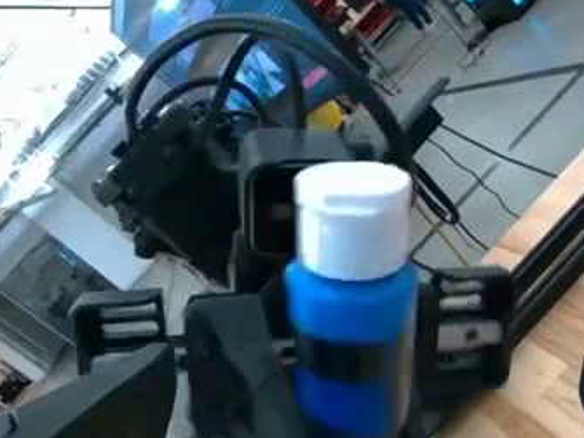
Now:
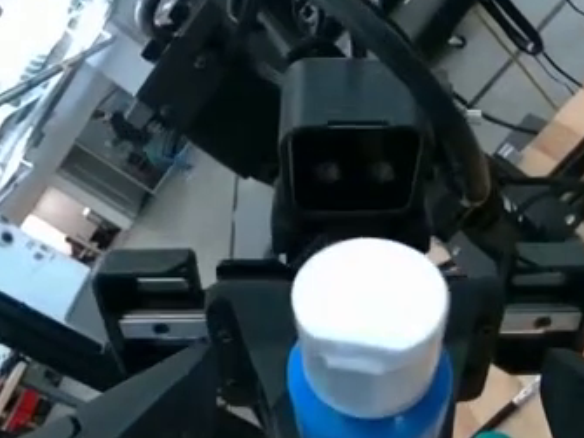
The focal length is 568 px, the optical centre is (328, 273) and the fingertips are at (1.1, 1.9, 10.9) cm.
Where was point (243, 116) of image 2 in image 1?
[198, 199]
